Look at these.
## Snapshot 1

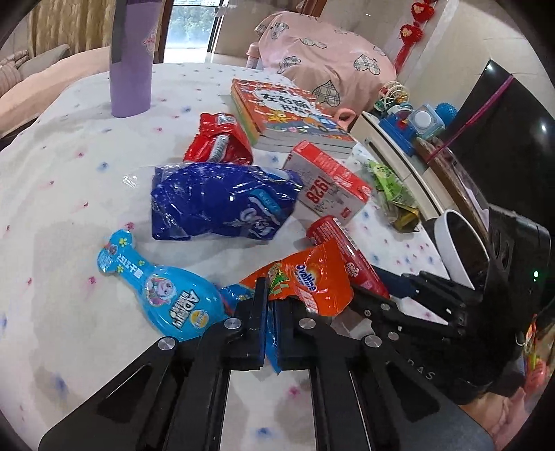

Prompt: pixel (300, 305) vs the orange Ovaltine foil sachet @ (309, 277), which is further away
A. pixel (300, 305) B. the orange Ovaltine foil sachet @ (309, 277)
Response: B

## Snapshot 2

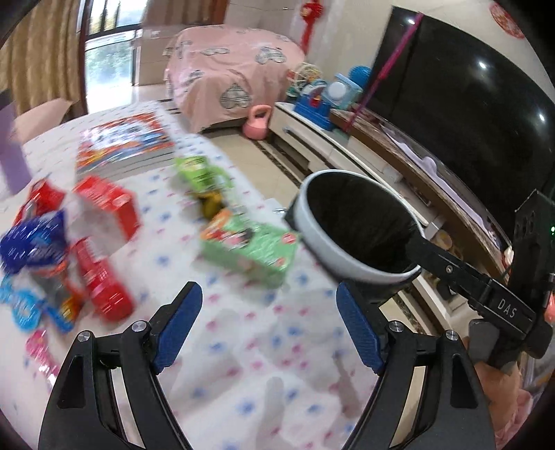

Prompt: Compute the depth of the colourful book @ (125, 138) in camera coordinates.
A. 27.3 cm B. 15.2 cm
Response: A

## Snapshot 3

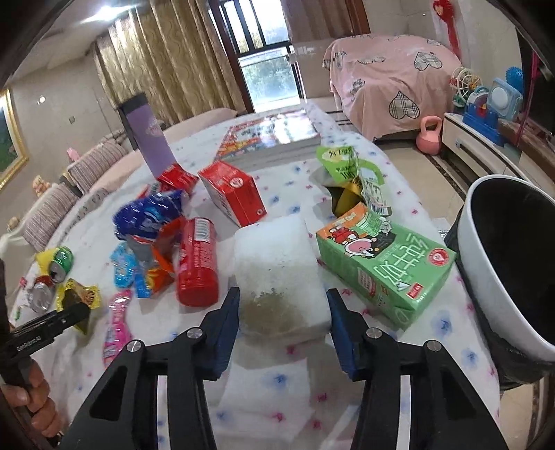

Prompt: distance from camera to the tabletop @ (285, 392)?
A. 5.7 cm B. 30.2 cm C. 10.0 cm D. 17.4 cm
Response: C

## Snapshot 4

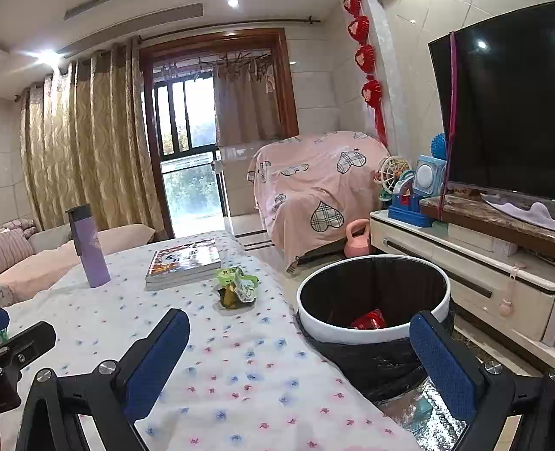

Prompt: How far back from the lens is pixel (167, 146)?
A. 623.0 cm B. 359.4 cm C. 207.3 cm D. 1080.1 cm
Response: B

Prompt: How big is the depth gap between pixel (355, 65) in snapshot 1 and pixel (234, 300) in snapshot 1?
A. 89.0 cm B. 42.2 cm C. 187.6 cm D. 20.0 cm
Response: A

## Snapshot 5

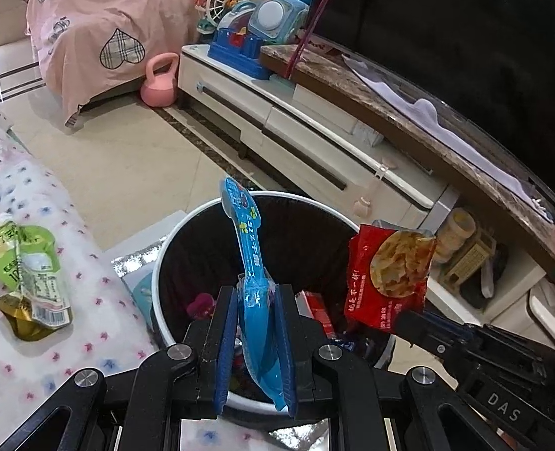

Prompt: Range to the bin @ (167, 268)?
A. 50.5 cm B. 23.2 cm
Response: B

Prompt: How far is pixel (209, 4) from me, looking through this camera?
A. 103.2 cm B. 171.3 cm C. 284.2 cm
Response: A

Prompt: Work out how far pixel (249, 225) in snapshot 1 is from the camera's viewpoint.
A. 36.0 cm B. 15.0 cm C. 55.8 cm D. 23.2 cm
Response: B

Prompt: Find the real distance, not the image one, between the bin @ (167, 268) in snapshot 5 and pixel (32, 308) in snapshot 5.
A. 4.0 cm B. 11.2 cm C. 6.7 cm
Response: B

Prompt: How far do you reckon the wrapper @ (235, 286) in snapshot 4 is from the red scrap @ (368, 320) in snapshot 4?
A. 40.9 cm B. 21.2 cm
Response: B

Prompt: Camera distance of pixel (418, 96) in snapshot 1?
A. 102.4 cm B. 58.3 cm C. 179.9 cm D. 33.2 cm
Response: A

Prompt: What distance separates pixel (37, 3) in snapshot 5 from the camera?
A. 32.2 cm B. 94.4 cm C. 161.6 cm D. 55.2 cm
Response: B

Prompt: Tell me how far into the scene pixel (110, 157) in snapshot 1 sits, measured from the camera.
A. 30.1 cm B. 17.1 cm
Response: B

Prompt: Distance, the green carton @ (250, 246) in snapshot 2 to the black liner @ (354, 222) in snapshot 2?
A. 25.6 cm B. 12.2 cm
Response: A

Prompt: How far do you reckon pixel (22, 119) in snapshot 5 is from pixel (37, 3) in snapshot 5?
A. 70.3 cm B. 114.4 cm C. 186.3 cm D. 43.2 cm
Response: A

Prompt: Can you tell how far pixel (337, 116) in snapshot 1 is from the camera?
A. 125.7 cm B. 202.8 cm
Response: A

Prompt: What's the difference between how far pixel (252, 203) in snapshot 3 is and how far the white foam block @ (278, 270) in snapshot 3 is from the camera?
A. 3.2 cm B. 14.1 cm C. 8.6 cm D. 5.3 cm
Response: C

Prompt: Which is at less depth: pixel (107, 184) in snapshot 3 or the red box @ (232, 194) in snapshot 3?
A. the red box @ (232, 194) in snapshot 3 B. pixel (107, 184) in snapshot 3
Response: A

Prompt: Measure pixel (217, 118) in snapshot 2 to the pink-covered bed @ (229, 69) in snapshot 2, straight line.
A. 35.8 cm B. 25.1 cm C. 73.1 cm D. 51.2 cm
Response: A

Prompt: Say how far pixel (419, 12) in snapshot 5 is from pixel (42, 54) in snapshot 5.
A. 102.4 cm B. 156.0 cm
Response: B

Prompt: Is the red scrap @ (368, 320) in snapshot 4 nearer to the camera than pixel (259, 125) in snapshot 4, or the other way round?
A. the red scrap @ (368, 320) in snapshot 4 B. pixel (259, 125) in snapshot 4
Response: A

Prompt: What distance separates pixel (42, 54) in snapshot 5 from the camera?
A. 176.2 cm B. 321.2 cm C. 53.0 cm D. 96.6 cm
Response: D

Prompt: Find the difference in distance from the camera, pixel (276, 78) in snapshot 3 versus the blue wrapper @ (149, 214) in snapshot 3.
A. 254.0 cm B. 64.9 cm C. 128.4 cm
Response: A

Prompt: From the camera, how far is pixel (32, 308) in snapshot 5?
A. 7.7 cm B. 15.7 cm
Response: B

